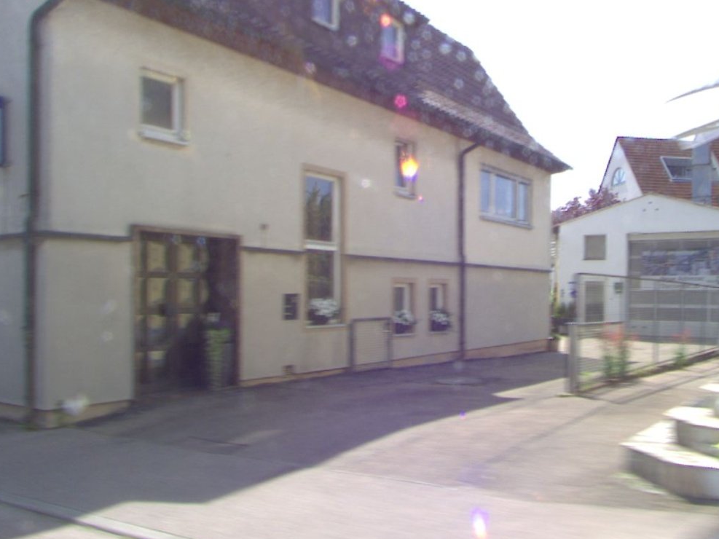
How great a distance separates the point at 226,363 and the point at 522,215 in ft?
35.6

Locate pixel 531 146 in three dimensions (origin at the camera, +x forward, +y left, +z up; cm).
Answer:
(1829, -446, 308)

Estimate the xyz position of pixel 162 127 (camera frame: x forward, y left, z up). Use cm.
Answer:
(983, 257, 180)

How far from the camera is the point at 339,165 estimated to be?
12.4m

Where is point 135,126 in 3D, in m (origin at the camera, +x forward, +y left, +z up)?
(9.32, 2.75, 1.71)

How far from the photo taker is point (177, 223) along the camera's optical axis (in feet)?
32.1

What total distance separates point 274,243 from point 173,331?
6.65ft

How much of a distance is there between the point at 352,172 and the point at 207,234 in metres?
3.49

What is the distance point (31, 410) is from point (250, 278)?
11.2ft

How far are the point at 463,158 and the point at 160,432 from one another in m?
9.73

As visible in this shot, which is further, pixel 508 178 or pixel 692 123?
pixel 508 178

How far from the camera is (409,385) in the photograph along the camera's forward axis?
11397 millimetres

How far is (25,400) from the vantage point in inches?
338

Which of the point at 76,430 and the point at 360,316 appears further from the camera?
the point at 360,316

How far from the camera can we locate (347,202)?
494 inches

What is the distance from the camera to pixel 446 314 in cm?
1517

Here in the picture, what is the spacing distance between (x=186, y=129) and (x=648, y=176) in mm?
44990

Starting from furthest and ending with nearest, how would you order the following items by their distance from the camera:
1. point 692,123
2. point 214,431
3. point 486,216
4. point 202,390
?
point 486,216 → point 202,390 → point 214,431 → point 692,123

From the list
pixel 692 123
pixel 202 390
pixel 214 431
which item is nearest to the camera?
pixel 692 123

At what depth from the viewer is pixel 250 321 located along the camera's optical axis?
421 inches

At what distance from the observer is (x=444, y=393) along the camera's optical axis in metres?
10.4

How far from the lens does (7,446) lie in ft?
25.0

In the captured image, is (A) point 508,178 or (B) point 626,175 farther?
(B) point 626,175
